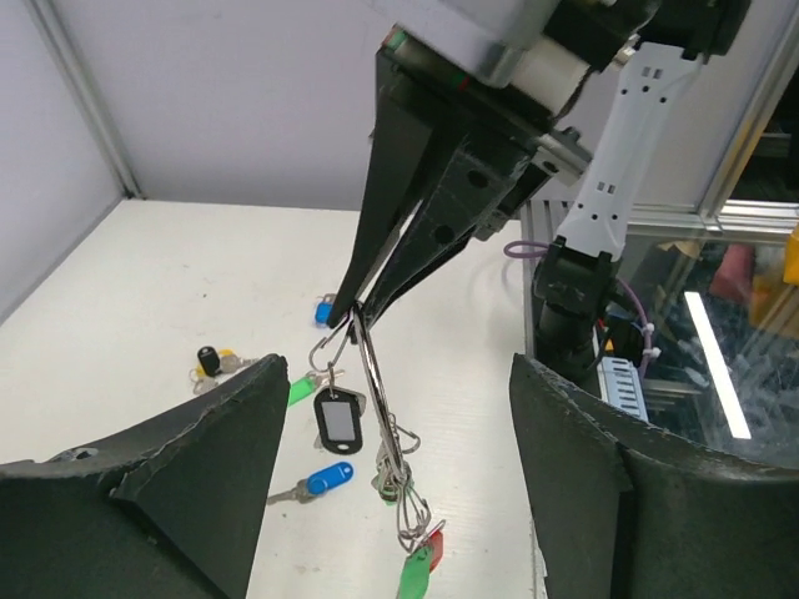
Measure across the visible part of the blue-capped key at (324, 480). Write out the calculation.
Actual span ≈ 4.8 cm
Endpoints: (307, 489), (352, 466)
Span in the image = sqrt((352 - 307)^2 + (489 - 466)^2) = 51 px
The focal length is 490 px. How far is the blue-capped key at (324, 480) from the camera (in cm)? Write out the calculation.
Distance from the camera = focal length * actual span / span in the image = 490 * 4.8 / 51 = 46.1 cm
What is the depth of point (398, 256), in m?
0.200
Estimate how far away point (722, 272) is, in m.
0.688
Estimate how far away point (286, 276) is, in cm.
71.2
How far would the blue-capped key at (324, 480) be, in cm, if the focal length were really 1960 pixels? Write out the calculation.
Distance from the camera = focal length * actual span / span in the image = 1960 * 4.8 / 51 = 184.5 cm
